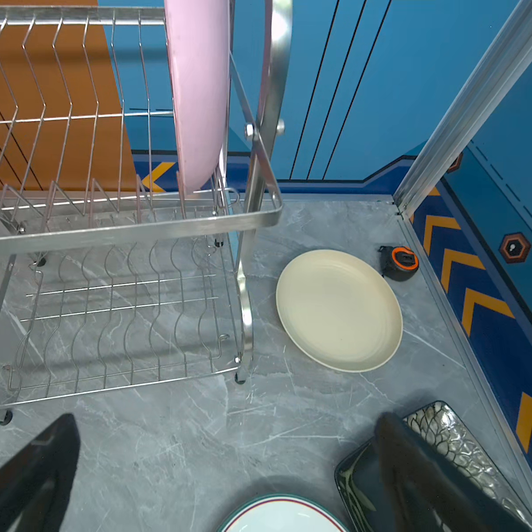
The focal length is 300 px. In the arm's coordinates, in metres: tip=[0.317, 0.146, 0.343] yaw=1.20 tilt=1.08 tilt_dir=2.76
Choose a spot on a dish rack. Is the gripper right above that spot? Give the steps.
Dish rack: pixel (87, 235)
Going straight down, the gripper lands at: (217, 466)
Gap right in the image ~ -0.065 m
Gap up in the image ~ 0.079 m
Image right, in the arm's axes = (cos(yaw), sin(yaw)) = (cos(1.20), sin(1.20)) = (0.362, 0.932)
Image up, in the arm's axes = (-sin(yaw), cos(yaw)) = (-0.932, 0.362)
Move = gap right * image right + gap up * image up = -0.065 * (0.362, 0.932) + 0.079 * (-0.932, 0.362) = (-0.097, -0.032) m
Target = tip + move = (0.317, 0.146) + (-0.097, -0.032) = (0.220, 0.114) m
Length of the move = sqrt((-0.097)**2 + (-0.032)**2) = 0.102 m
Lined up (within 0.02 m)? 0.102 >= 0.02, so no
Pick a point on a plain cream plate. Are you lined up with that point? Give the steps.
Plain cream plate: pixel (339, 310)
Going straight down, the gripper lands at: (217, 466)
Gap right in the image ~ 0.197 m
Gap up in the image ~ 0.198 m
Image right, in the arm's axes = (cos(yaw), sin(yaw)) = (cos(1.20), sin(1.20)) = (0.362, 0.932)
Image up, in the arm's axes = (-sin(yaw), cos(yaw)) = (-0.932, 0.362)
Move = gap right * image right + gap up * image up = 0.197 * (0.362, 0.932) + 0.198 * (-0.932, 0.362) = (-0.113, 0.255) m
Target = tip + move = (0.317, 0.146) + (-0.113, 0.255) = (0.204, 0.401) m
Length of the move = sqrt((-0.113)**2 + 0.255**2) = 0.279 m
Lined up (within 0.02 m)? 0.279 >= 0.02, so no
